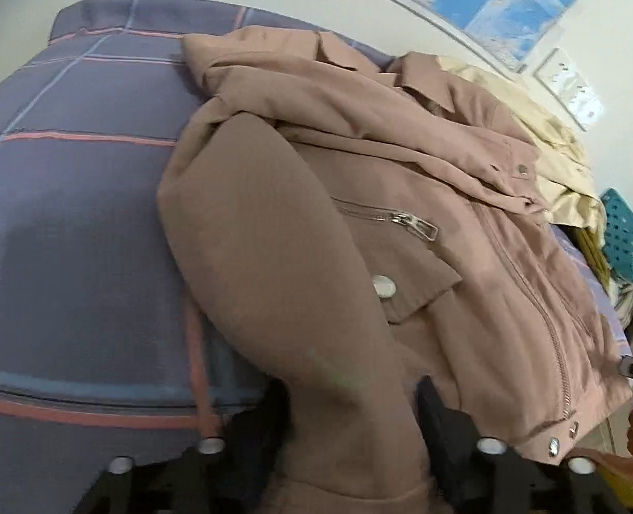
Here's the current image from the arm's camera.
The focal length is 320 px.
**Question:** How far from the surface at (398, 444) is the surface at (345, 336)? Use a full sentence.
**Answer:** Measured in 3D, the distance from the surface at (345, 336) to the surface at (398, 444) is 37 millimeters.

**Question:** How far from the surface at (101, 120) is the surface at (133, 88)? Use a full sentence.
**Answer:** Measured in 3D, the distance from the surface at (133, 88) to the surface at (101, 120) is 57 millimeters.

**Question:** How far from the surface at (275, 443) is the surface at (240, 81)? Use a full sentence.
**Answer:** Measured in 3D, the distance from the surface at (240, 81) to the surface at (275, 443) is 203 millimeters.

